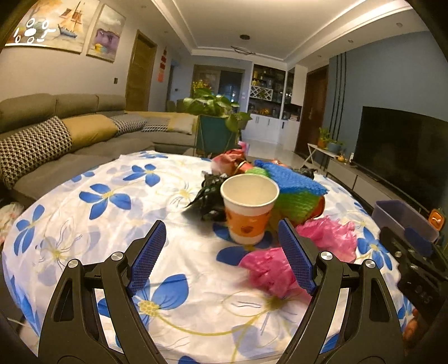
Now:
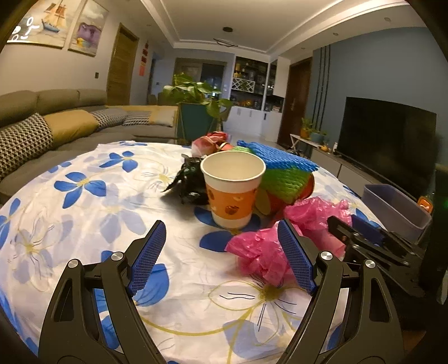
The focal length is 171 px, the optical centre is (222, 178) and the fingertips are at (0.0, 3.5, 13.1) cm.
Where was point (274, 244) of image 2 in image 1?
[281, 263]
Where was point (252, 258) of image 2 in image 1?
[261, 273]
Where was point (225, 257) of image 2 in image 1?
[238, 270]
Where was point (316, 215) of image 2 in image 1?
[324, 234]
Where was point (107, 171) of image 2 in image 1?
[131, 185]
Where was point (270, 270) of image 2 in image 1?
[276, 284]
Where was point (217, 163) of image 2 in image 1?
[236, 188]
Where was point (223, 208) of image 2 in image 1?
[239, 227]
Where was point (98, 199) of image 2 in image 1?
[123, 212]
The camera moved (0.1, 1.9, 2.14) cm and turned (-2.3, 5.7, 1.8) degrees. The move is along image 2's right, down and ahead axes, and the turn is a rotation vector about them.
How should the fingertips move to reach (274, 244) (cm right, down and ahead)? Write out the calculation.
Match in image 1: (281, 263)
Lens distortion: too large to triangulate
Estimated depth ≈ 13.3 cm
Right of the camera ≈ 4.5 cm
Down from the camera ≈ 5.6 cm
From the fingertips = (right, down, depth) − fingertips = (4.5, 5.6, 13.3) − (0.0, 3.5, 13.1) = (4.5, 2.1, 0.2) cm
Between the fingers? no
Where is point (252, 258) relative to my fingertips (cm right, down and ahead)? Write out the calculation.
Match in image 1: (261, 273)
Lens distortion: too large to triangulate
Estimated depth ≈ 14.3 cm
Right of the camera ≈ 2.7 cm
Down from the camera ≈ 7.3 cm
From the fingertips = (right, down, depth) − fingertips = (2.7, 7.3, 14.3) − (0.0, 3.5, 13.1) = (2.7, 3.8, 1.2) cm
Between the fingers? no
